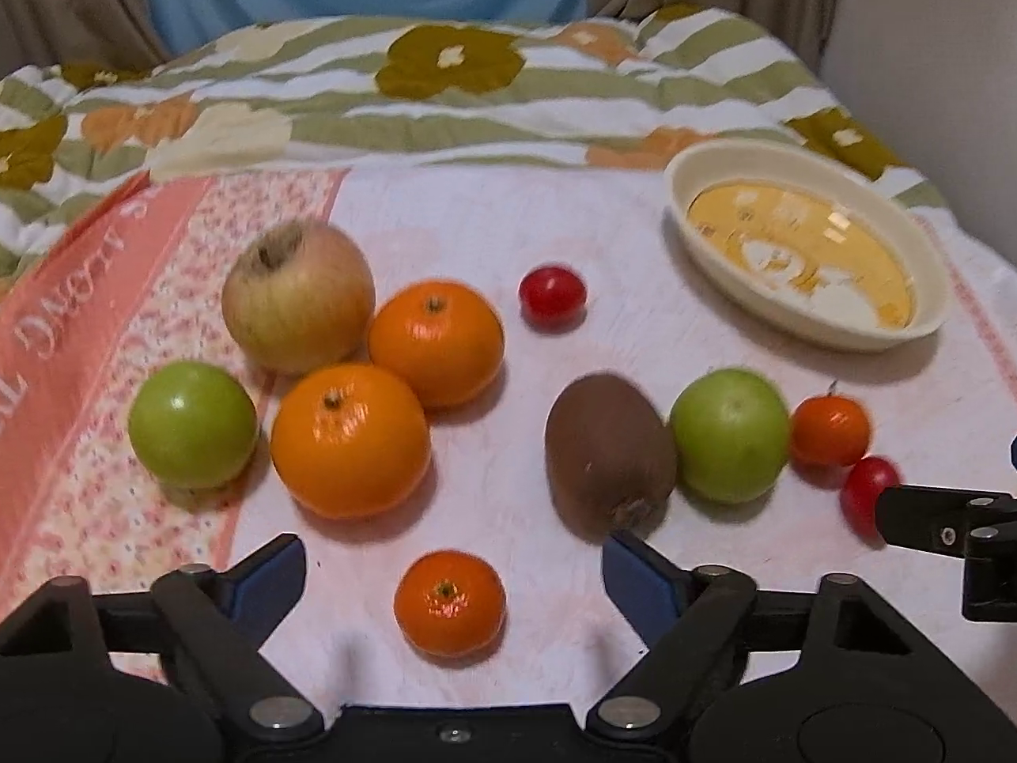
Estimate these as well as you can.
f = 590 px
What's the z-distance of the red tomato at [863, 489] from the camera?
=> 20.8 cm.
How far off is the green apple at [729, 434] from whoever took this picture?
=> 20.5 cm.
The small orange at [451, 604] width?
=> 3.8 cm.
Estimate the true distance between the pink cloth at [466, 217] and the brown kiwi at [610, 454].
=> 21.3 cm.
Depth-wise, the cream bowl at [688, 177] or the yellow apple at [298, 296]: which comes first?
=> The yellow apple.
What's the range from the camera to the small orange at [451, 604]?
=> 18.6 cm.
